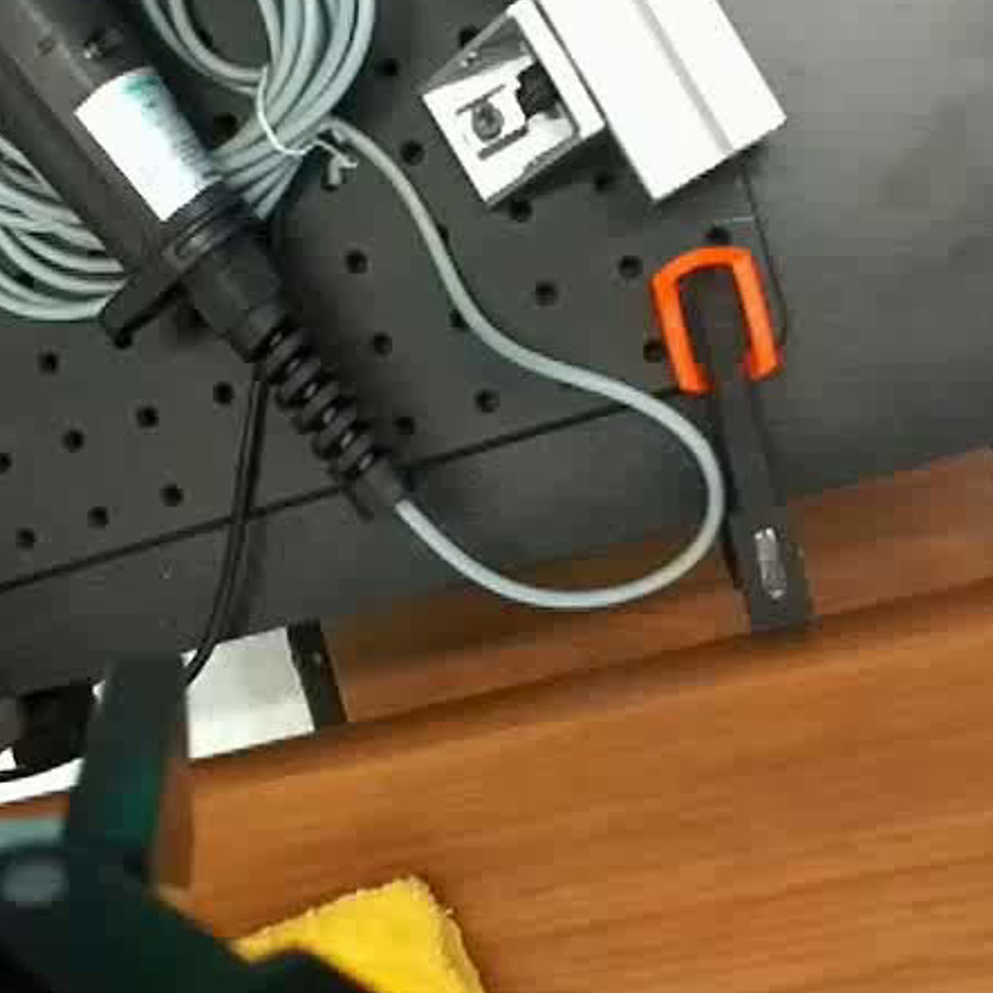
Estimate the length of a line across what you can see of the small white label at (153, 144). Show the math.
True size ≈ 3.8 cm
Opposite edges: (109, 84), (192, 198)
Size in the image = √((192 − 109)² + (198 − 84)²) = 141 px
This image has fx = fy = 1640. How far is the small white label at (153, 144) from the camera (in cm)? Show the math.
Distance from the camera = focal length × true size / size in the image = 1640 × 3.8 / 141 = 44.2 cm
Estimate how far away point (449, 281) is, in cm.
48.3
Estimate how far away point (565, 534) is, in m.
0.51
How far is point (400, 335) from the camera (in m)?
0.50
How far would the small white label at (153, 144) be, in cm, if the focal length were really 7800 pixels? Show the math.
Distance from the camera = focal length × true size / size in the image = 7800 × 3.8 / 141 = 210.2 cm
